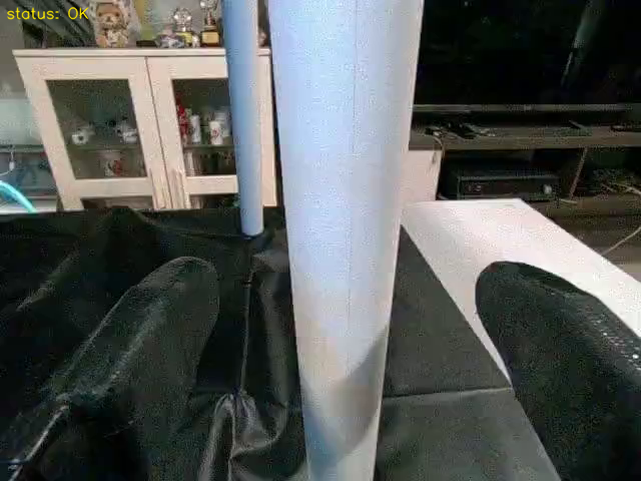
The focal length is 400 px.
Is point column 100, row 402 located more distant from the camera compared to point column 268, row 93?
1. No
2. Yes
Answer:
1. No
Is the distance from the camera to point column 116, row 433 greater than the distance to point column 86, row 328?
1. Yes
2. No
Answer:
2. No
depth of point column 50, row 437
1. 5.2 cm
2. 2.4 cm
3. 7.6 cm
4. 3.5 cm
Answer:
1. 5.2 cm
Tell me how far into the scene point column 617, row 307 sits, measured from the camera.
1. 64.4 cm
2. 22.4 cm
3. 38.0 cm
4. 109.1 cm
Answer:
3. 38.0 cm
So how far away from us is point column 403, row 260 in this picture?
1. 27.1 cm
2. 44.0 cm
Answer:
2. 44.0 cm
